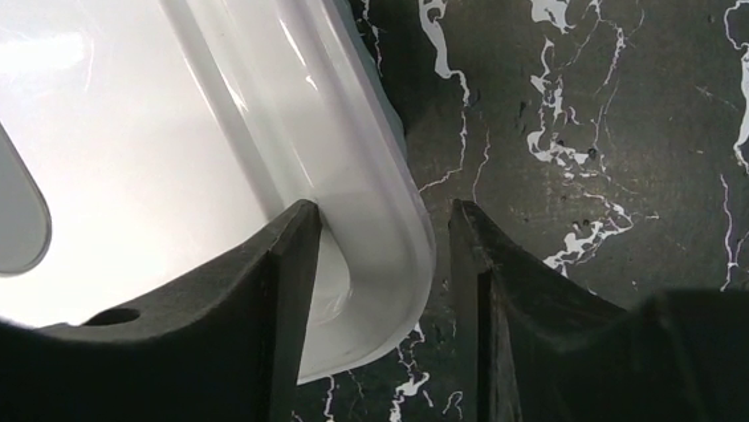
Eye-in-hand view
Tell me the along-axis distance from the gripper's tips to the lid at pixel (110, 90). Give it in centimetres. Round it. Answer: About 2 cm.
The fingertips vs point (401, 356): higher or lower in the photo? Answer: Higher.
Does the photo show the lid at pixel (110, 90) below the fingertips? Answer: No.
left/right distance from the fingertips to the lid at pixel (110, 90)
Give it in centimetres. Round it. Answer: Left by 7 cm.
